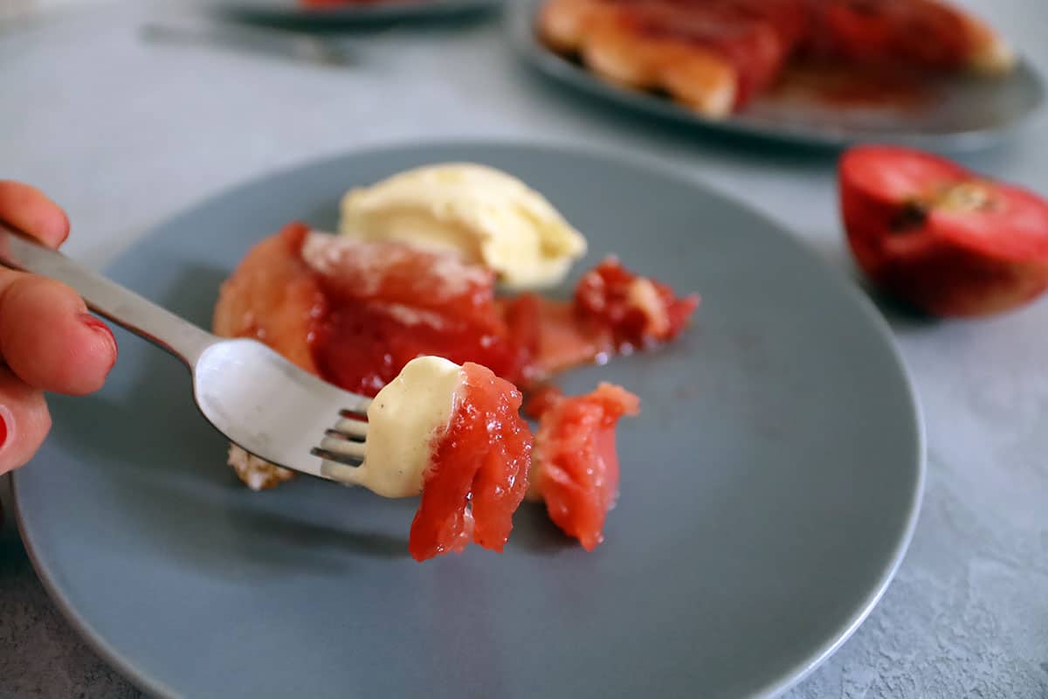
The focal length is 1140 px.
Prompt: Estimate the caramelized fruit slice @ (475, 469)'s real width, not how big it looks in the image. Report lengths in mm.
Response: 19 mm

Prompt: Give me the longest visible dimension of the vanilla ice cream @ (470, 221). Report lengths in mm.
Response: 67 mm

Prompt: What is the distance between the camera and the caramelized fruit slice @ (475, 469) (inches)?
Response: 8.8 in

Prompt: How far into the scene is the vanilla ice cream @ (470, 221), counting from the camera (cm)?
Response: 30.2 cm

